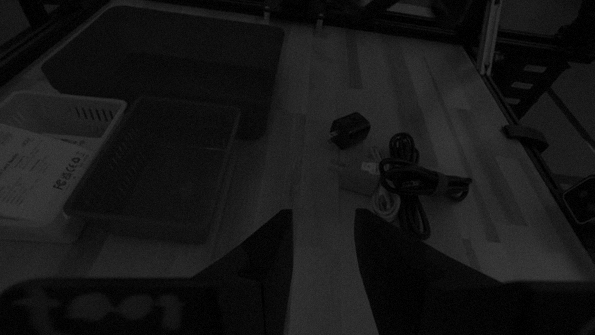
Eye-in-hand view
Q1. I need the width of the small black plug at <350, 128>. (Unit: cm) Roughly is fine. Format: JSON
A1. {"result_cm": 6}

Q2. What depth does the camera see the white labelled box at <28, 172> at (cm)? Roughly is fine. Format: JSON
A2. {"result_cm": 25}

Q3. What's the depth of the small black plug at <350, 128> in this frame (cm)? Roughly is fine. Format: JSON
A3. {"result_cm": 37}

